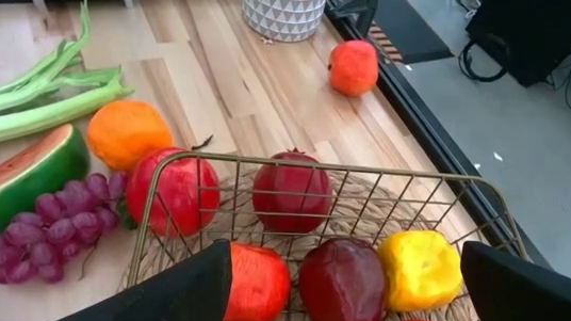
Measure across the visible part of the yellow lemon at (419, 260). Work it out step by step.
Actual size ≈ 7.0 cm
Edge pixels: (415, 230), (427, 309)
Size in pixels = sqrt((427 - 415)^2 + (309 - 230)^2) = 80 px
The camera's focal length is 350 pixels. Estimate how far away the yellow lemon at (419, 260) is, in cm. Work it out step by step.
Distance from the camera = focal length * actual size / size in pixels = 350 * 7.0 / 80 = 30.6 cm
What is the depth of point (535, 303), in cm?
7.7
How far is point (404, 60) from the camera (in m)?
1.983
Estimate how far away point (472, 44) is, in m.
2.163
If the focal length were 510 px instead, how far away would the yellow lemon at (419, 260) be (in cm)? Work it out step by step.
Distance from the camera = focal length * actual size / size in pixels = 510 * 7.0 / 80 = 44.6 cm
